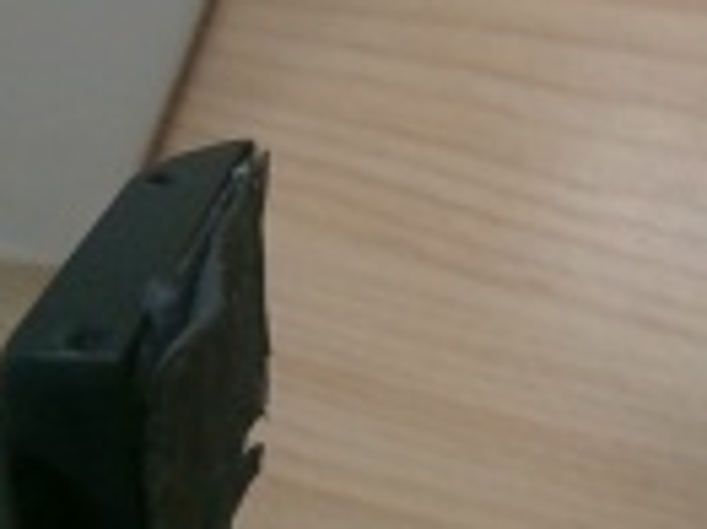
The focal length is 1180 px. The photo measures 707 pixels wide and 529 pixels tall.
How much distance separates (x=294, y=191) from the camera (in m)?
0.236

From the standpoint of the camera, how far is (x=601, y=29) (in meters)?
0.206

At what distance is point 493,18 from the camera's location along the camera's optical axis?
22.0cm

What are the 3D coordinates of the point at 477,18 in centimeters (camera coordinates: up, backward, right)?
(4.7, -22.3, 2.4)

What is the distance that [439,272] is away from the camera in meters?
0.210

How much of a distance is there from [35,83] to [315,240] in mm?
63

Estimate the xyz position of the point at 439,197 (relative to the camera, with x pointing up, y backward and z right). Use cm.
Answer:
(1.3, -21.5, 1.6)

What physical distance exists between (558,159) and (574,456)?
52mm

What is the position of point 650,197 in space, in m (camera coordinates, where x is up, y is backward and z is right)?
(0.011, -0.191, 0.050)

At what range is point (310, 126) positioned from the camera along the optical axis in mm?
239

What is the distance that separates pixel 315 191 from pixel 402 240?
2.5 centimetres

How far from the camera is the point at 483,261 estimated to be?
0.206 metres

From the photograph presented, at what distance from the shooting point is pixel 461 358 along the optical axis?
0.203m

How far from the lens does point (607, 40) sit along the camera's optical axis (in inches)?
8.06

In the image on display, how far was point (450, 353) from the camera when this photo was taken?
8.06 inches

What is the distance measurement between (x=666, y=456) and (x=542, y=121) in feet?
0.209
